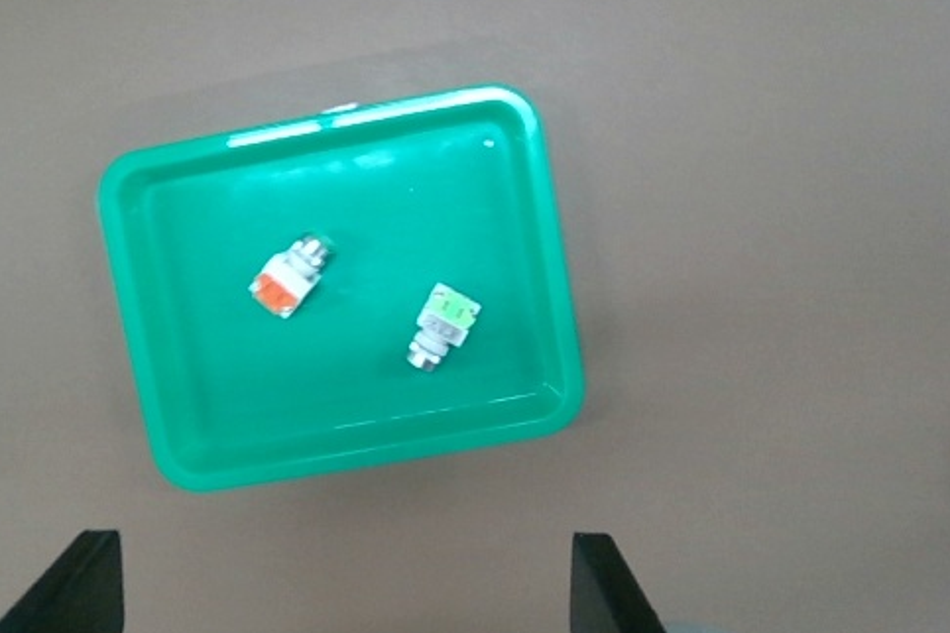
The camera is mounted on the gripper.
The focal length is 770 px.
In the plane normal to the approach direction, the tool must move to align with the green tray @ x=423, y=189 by 30 millimeters right and 80 millimeters up.
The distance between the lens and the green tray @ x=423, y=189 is 586 millimeters.
